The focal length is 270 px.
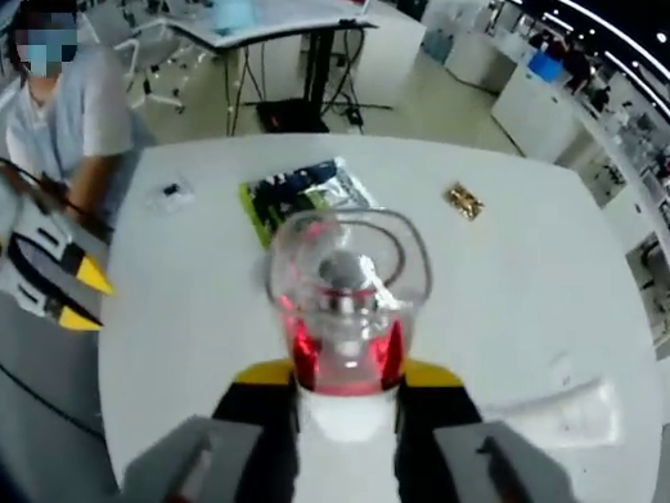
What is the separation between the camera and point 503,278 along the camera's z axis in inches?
13.14

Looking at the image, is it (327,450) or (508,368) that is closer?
(327,450)

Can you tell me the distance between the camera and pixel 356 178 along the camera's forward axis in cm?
37.8

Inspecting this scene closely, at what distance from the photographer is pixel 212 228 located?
0.298 meters

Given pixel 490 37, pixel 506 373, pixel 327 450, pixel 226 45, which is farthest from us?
pixel 490 37

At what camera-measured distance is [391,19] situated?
1.217m

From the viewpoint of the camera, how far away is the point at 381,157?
1.347 feet

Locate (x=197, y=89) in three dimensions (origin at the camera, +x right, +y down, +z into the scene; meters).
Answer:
(-1.146, -1.303, 1.704)

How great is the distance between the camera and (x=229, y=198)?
323mm

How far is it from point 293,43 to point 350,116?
0.652m

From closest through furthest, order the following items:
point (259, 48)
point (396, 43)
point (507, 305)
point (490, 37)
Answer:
point (507, 305) < point (259, 48) < point (396, 43) < point (490, 37)

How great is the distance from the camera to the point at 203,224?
29.8 centimetres

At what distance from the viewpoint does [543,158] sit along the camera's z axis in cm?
189.7

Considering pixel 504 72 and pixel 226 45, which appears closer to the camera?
pixel 226 45

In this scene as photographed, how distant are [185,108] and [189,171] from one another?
1.764 metres

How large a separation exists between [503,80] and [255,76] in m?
3.282

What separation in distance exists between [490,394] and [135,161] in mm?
599

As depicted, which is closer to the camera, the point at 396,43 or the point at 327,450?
the point at 327,450

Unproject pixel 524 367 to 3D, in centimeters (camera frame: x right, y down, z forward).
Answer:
(24.6, 15.7, 26.8)

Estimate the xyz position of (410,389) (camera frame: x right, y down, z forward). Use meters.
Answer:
(0.026, 0.049, 0.085)

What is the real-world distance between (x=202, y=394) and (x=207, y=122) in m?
1.759

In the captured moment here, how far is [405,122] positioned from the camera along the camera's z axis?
186.2 centimetres

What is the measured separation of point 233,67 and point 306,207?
2450 mm
